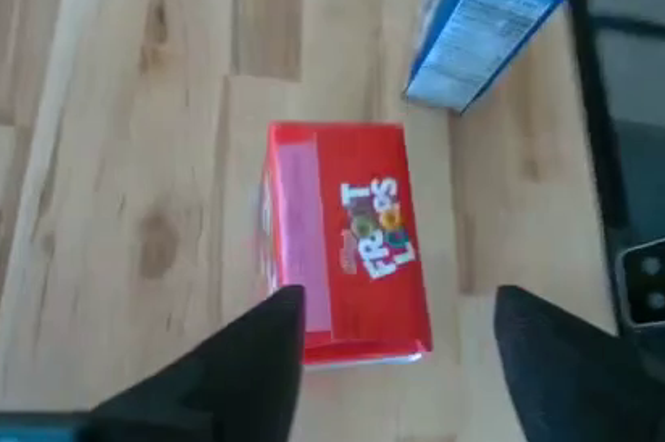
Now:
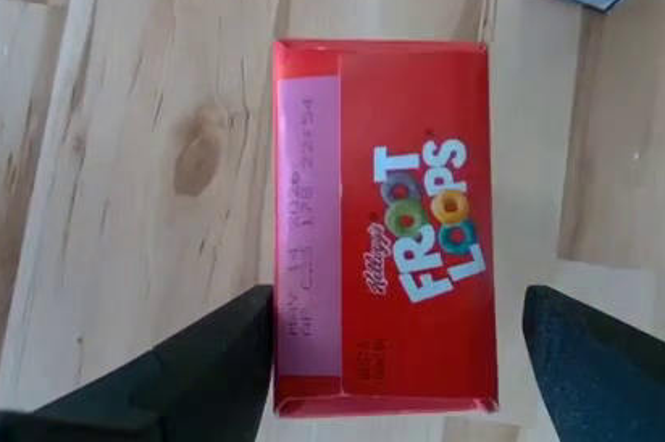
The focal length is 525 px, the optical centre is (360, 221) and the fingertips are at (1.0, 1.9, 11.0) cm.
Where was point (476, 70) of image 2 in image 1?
[396, 138]
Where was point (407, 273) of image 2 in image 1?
[368, 260]
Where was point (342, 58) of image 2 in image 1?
[316, 130]
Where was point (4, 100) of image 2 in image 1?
out of view
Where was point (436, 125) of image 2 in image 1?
[377, 169]
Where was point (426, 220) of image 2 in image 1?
[377, 227]
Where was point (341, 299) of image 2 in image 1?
[327, 278]
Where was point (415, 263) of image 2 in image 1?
[372, 254]
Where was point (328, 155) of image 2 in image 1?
[311, 190]
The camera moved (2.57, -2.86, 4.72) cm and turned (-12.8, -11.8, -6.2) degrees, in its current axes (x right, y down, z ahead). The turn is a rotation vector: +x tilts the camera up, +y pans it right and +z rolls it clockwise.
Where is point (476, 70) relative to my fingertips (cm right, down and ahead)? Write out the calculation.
Same point in image 1: (396, 138)
Lens distortion: small
With the camera's turn undone = (396, 138) rotated by (12.8, 11.8, 6.2) degrees = (531, 16)
Shift in x = 531 - 476 = 55 px
Pixels from centre = 531 - 360 = 171 px
Depth = (focal length * move right - pixels from centre * move ahead) / shift = (525 * 2.57 - 171 * 4.72) / 55 = (1349.25 - 807.12) / 55 = 542.13 / 55 = 9.9 cm
Right of the camera = (x - centre x) * depth / focal length = (476 - 360) * 9.9 / 525 = 2.2 cm
Down from the camera = (y - centre y) * depth / focal length = (70 - 221) * 9.9 / 525 = -2.8 cm
From the fingertips = (right, down, depth) - fingertips = (2.2, -2.8, 9.9) - (1.0, 1.9, 11.0) = (1.2, -4.7, -1.1) cm
Between the fingers? no
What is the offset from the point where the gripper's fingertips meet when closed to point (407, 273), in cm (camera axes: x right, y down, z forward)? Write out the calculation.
Same point in image 1: (368, 260)
Lens distortion: small
With the camera's turn undone = (368, 260) rotated by (12.8, 11.8, 6.2) degrees = (481, 148)
Shift in y = 148 - 273 = -125 px
Pixels from centre = 148 - 221 = -73 px
Depth = (focal length * move down - pixels from centre * move ahead) / shift = (525 * (-2.86) - (-73) * 4.72) / (-125) = (-1501.5 - (-344.56)) / (-125) = -1156.94 / (-125) = 9.3 cm
Right of the camera = (x - centre x) * depth / focal length = (407 - 360) * 9.3 / 525 = 0.8 cm
Down from the camera = (y - centre y) * depth / focal length = (273 - 221) * 9.3 / 525 = 0.9 cm
From the fingertips = (right, down, depth) - fingertips = (0.8, 0.9, 9.3) - (1.0, 1.9, 11.0) = (-0.2, -1.0, -1.7) cm
Between the fingers? maybe
